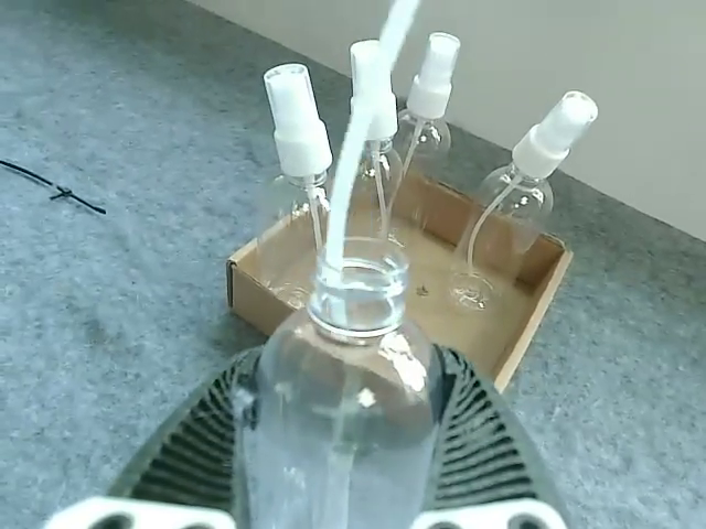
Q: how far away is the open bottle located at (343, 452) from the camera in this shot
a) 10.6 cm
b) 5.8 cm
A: a)
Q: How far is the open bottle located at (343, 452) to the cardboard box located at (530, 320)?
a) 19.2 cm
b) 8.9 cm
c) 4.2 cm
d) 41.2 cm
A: a)
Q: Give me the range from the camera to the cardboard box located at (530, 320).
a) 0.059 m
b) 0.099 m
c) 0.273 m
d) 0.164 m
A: c)
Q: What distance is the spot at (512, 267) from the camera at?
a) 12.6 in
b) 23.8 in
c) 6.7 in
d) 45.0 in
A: a)
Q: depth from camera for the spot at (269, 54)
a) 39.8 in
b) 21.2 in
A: b)
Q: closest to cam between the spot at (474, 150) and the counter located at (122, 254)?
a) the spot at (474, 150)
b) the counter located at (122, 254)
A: b)
